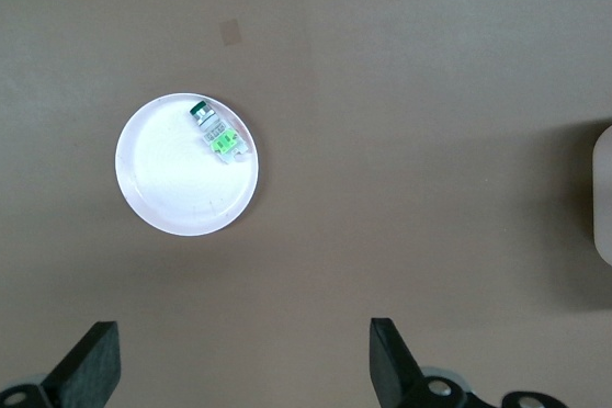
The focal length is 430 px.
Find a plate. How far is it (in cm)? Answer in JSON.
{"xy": [177, 184], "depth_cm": 56.4}
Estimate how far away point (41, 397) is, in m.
0.104
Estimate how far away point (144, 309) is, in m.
0.596
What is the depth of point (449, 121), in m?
0.539
